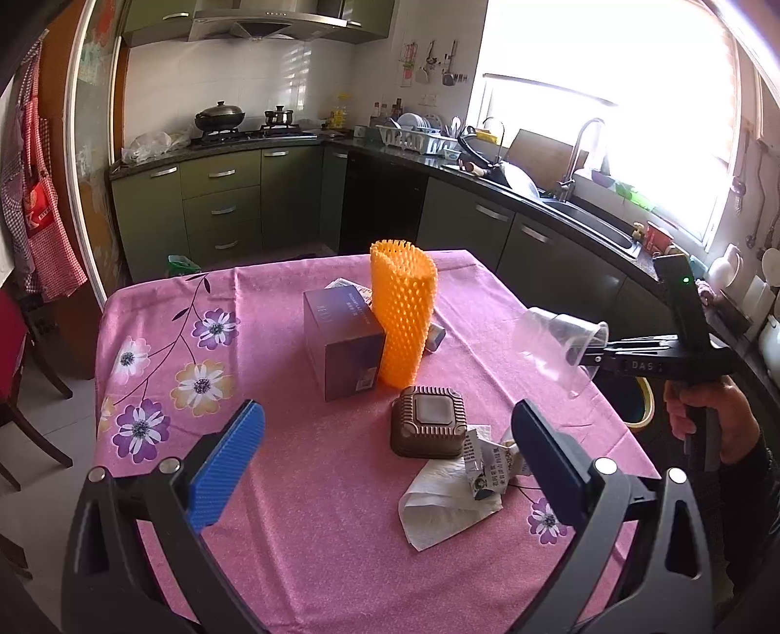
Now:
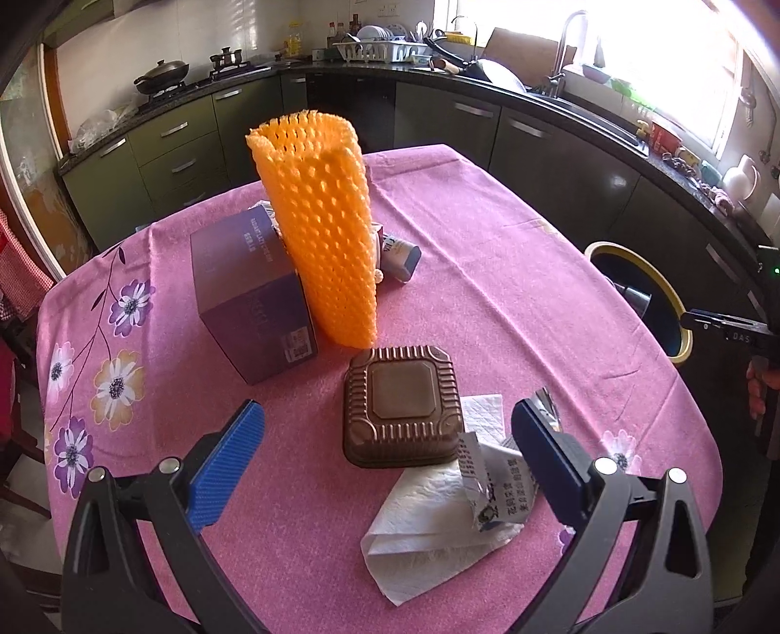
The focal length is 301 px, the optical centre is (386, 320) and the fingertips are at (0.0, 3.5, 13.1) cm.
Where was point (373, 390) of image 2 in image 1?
[416, 407]
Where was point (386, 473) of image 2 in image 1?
[417, 461]
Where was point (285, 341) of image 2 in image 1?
[361, 374]
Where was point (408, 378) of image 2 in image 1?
[437, 403]
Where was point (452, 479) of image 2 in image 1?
[457, 469]
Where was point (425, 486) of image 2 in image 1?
[441, 470]
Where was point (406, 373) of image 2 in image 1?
[436, 401]
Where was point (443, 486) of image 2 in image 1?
[452, 472]
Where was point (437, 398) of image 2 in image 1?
[453, 416]
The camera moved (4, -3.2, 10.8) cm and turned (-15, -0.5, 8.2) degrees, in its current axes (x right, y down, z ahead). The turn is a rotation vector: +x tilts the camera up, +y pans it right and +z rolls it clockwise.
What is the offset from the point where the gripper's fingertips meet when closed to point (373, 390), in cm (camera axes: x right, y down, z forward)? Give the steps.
In image 1: (416, 407)
Lens distortion: small
With the camera's turn undone = (416, 407) rotated by (15, 0.5, -8.2) degrees = (424, 321)
Shift in y = 321 - 390 = -69 px
Pixels from centre = 321 - 320 = 1 px
Depth = (focal length * move down - pixels from centre * move ahead) / shift = (301 * (-3.2) - 1 * 10.8) / (-69) = (-963.2 - 10.8) / (-69) = -974 / (-69) = 14.1 cm
Right of the camera = (x - centre x) * depth / focal length = (373 - 386) * 14.1 / 301 = -0.6 cm
Down from the camera = (y - centre y) * depth / focal length = (390 - 320) * 14.1 / 301 = 3.3 cm
Offset = (right, down, depth) - fingertips = (-0.6, 3.3, 14.1) - (0.0, 3.5, 13.1) = (-0.6, -0.2, 1.0) cm
Would closing now pinch that exact spot? maybe
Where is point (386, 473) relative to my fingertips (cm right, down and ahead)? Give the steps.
In image 1: (417, 461)
Lens distortion: small
With the camera's turn undone = (417, 461) rotated by (15, 0.5, -8.2) degrees = (430, 369)
Shift in y = 369 - 473 = -104 px
Pixels from centre = 369 - 320 = 49 px
Depth = (focal length * move down - pixels from centre * move ahead) / shift = (301 * (-3.2) - 49 * 10.8) / (-104) = (-963.2 - 529.2) / (-104) = -1492.4 / (-104) = 14.4 cm
Right of the camera: about 0.0 cm
Down from the camera: about 8.1 cm
Offset = (right, down, depth) - fingertips = (0.0, 8.1, 14.4) - (0.0, 3.5, 13.1) = (0.0, 4.6, 1.3) cm
Would closing now pinch that exact spot? no
